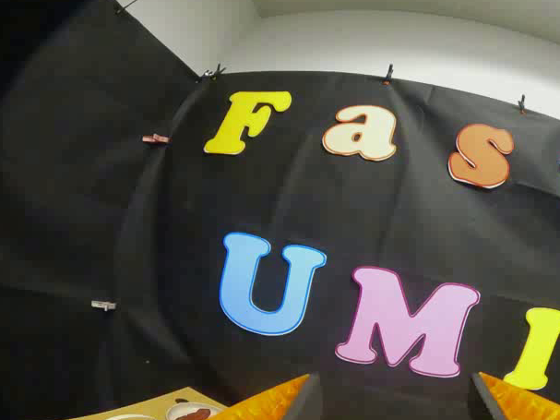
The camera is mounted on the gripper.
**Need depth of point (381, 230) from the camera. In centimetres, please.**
79.1

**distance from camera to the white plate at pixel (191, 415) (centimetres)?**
64.6

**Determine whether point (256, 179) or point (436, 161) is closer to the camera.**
point (436, 161)

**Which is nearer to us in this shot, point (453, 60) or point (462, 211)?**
point (462, 211)

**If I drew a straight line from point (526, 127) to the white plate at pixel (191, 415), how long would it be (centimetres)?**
150.1

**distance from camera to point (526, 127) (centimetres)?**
76.1

